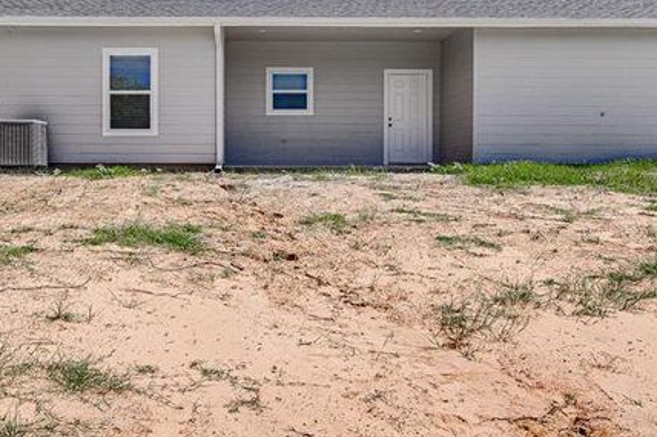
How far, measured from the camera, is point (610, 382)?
10.1ft

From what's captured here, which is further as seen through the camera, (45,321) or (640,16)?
(640,16)

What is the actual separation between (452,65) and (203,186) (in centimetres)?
649

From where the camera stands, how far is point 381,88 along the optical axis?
13156 millimetres

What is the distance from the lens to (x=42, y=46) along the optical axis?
10375 mm

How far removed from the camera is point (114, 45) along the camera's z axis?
10649 mm

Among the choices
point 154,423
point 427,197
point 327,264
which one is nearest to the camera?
point 154,423

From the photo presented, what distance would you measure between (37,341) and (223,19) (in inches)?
339

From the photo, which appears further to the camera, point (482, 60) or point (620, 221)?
point (482, 60)

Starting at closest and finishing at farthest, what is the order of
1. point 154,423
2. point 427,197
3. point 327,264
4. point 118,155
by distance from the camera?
point 154,423, point 327,264, point 427,197, point 118,155

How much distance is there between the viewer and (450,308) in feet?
13.2

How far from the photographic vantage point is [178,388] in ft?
9.04

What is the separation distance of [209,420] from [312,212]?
185 inches

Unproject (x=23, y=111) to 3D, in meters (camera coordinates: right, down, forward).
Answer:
(-5.61, -1.97, 10.44)

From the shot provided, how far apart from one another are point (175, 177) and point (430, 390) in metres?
7.68

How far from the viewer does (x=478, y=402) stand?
2.83m

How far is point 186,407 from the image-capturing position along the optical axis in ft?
8.54

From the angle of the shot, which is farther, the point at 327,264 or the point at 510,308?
the point at 327,264

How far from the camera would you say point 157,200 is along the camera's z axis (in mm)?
7304

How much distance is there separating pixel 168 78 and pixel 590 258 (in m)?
8.05

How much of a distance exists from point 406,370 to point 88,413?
4.95 feet

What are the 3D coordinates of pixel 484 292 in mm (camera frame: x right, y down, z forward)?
(1013, 483, 4352)

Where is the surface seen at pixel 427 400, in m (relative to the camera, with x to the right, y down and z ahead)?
(0.41, 0.79, 2.81)
